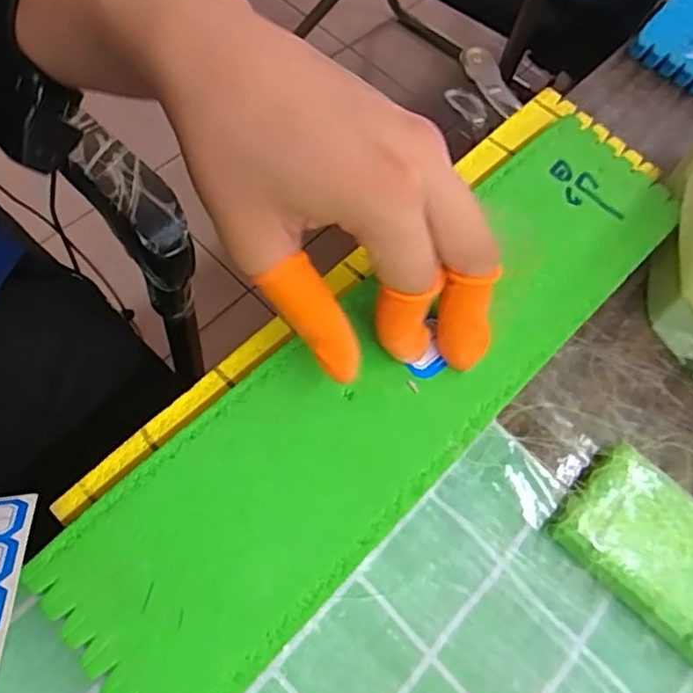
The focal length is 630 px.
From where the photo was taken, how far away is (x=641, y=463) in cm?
31.0

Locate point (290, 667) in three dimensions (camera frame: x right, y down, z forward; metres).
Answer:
(-0.024, 0.117, 0.246)

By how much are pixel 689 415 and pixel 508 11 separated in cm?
67.1

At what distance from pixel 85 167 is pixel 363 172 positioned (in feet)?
0.741

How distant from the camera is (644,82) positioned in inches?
17.74

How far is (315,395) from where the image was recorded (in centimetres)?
26.8

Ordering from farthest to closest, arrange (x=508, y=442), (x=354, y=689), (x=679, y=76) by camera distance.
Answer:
(x=679, y=76)
(x=508, y=442)
(x=354, y=689)

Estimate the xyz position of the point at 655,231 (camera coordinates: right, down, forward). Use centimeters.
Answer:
(15.0, -6.0, 34.8)

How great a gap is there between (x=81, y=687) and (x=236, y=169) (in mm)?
191

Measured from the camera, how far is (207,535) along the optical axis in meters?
0.232

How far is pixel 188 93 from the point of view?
0.658 feet

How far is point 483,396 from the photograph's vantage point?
288mm

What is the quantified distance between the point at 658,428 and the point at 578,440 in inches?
1.69

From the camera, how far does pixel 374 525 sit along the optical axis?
0.831 ft

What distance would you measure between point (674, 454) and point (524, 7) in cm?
67.4

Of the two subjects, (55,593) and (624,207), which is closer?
(55,593)

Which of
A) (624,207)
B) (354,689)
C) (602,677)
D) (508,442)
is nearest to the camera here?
(354,689)

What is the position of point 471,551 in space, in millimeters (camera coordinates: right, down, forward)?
(47, 82, 282)

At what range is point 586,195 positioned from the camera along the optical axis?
0.347 metres

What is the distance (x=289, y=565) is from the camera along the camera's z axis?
0.236 m

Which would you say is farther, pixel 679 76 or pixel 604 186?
pixel 679 76

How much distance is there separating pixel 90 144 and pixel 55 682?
29.3 cm
